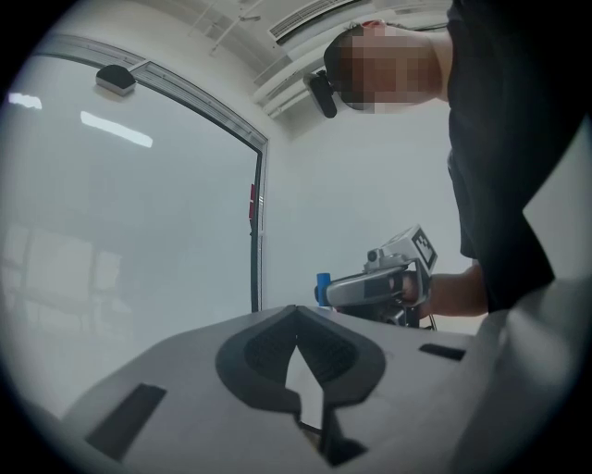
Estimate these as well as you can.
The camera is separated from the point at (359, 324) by 6.9 cm.
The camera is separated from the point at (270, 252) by 79.7 cm.
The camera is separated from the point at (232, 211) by 33.9 cm.
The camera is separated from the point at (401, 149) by 71.6 cm.
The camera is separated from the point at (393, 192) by 70.9 cm.
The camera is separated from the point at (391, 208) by 70.0 cm.
